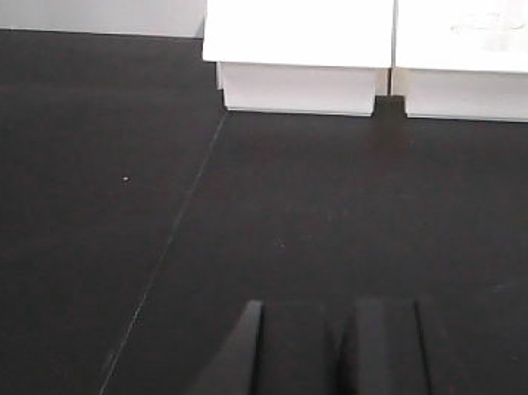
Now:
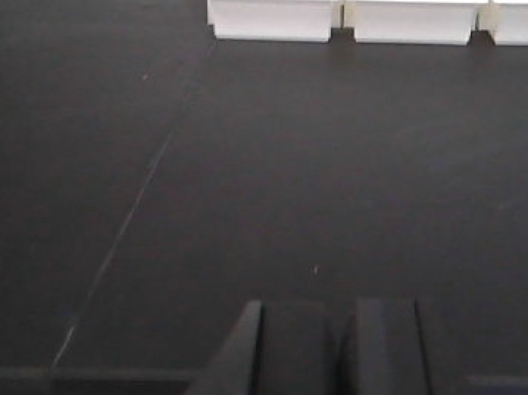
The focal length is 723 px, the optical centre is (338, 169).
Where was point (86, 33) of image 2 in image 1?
[61, 100]
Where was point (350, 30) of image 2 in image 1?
[400, 99]
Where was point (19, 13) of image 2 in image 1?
out of view
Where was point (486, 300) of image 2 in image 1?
out of view
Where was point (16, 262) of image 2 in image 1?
out of view
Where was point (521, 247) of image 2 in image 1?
out of view
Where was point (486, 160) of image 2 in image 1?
out of view
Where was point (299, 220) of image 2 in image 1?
out of view
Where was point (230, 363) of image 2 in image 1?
on the gripper
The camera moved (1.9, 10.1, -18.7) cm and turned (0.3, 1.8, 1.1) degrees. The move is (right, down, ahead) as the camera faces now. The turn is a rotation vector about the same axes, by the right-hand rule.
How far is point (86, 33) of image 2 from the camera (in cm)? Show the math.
Match in image 1: (61, 100)
Lens distortion: small
Without the rotation = (61, 100) rotated by (-0.3, -1.8, -1.1) degrees = (34, 109)
Parallax in y = 109 - 33 = 76 px
Pixels from centre = 109 - 169 = -60 px
Depth = (focal length * move down - pixels from centre * move ahead) / parallax = (723 * 10.1 - (-60) * (-18.7)) / 76 = (7302.3 - 1122) / 76 = 6180.3 / 76 = 81.3 cm
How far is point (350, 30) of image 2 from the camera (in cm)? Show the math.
Match in image 1: (400, 99)
Lens distortion: small
Without the rotation = (400, 99) rotated by (-0.3, -1.8, -1.1) degrees = (376, 102)
Parallax in y = 102 - 30 = 72 px
Pixels from centre = 102 - 169 = -67 px
Depth = (focal length * move down - pixels from centre * move ahead) / parallax = (723 * 10.1 - (-67) * (-18.7)) / 72 = (7302.3 - 1252.9) / 72 = 6049.4 / 72 = 84.0 cm
